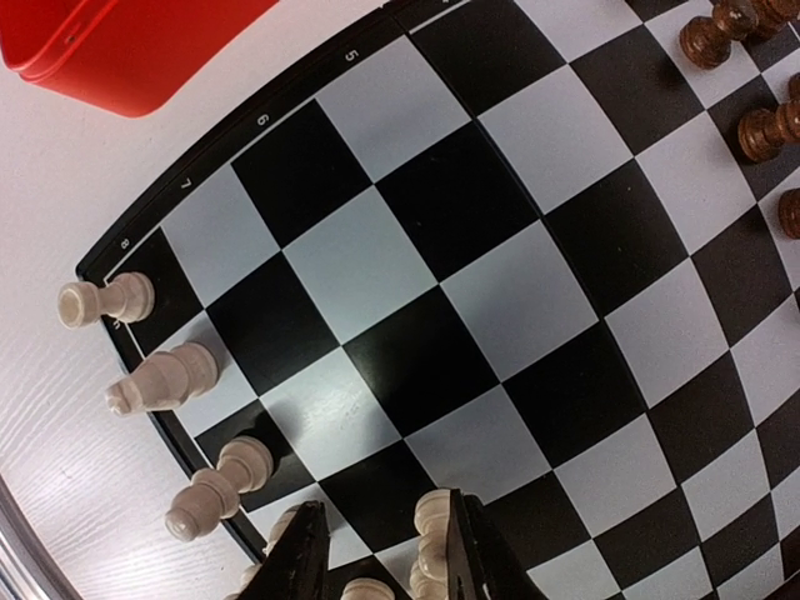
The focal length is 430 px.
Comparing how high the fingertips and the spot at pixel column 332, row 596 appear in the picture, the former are higher.
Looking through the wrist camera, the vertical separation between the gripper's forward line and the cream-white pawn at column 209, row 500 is 0.001 metres up.
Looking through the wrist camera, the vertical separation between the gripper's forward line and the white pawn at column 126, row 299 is 0.037 metres up.
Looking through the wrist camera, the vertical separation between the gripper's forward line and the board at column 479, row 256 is 0.050 metres up.
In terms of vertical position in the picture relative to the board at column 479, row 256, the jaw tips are further down.
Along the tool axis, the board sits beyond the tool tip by 0.042 metres.
